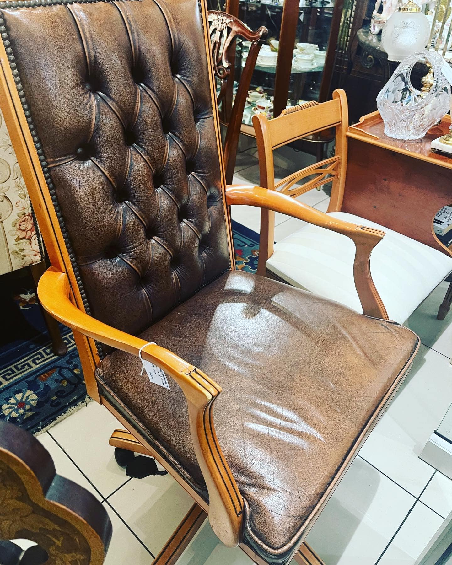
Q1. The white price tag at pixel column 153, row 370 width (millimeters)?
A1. around 27 mm

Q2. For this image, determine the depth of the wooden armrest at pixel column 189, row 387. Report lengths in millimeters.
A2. around 873 mm

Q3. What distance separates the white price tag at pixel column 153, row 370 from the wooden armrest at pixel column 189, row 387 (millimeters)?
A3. around 75 mm

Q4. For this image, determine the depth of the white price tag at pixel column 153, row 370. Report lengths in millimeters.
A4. around 924 mm

